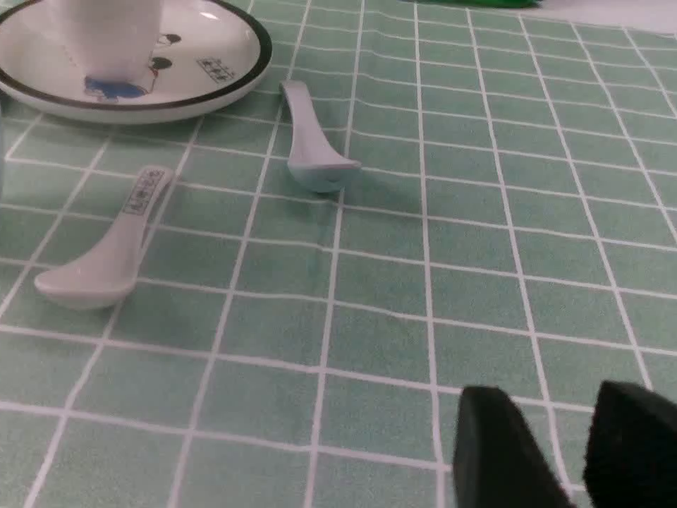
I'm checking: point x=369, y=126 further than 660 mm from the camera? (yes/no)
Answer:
No
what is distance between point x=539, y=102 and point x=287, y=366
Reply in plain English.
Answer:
The actual distance between point x=539, y=102 and point x=287, y=366 is close to 311 mm.
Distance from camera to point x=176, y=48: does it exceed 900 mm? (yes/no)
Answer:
No
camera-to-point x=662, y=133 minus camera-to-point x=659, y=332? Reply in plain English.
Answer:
The front-to-back separation from point x=659, y=332 back to point x=662, y=133 is 148 mm.
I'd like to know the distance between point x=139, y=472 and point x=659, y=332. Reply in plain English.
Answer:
Measured point to point, point x=139, y=472 and point x=659, y=332 are 249 mm apart.
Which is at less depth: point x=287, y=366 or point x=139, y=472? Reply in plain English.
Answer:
In this photo, of point x=287, y=366 and point x=139, y=472, the one closer to the camera is point x=139, y=472.
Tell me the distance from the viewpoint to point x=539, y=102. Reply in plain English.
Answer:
From where the picture was taken, point x=539, y=102 is about 482 mm away.
